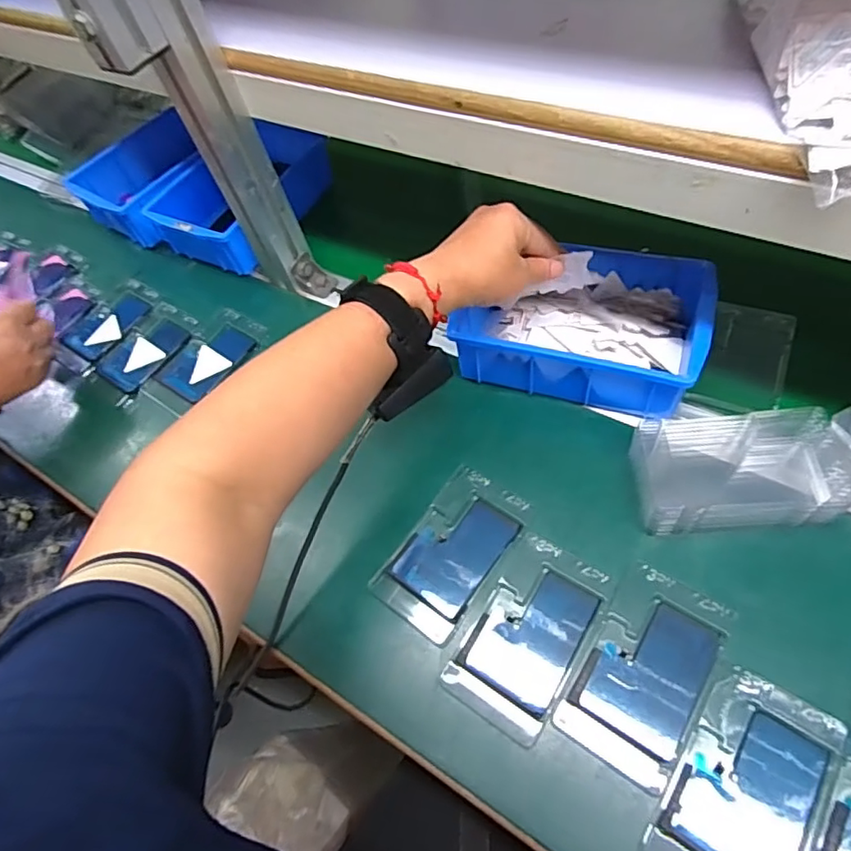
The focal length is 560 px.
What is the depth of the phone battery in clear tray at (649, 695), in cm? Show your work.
Edge pixels: (688, 587), (598, 760)
Physical size ~ 12.8 cm
Size in the image = sqrt((688 - 598)**2 + (760 - 587)**2) = 195 px
Depth = focal length * physical size / size in the image = 560 * 12.8 / 195 = 36.8 cm
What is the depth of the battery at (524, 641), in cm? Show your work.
Edge pixels: (575, 558), (482, 715)
Physical size ~ 12.8 cm
Size in the image = sqrt((575 - 482)**2 + (715 - 558)**2) = 182 px
Depth = focal length * physical size / size in the image = 560 * 12.8 / 182 = 39.4 cm
